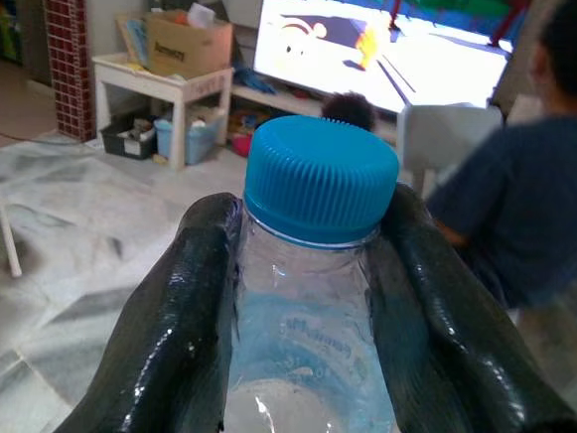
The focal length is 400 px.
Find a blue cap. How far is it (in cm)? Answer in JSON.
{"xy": [322, 177], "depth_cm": 6.7}
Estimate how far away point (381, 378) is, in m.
0.093
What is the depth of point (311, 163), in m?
0.068
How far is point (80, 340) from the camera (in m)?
0.978
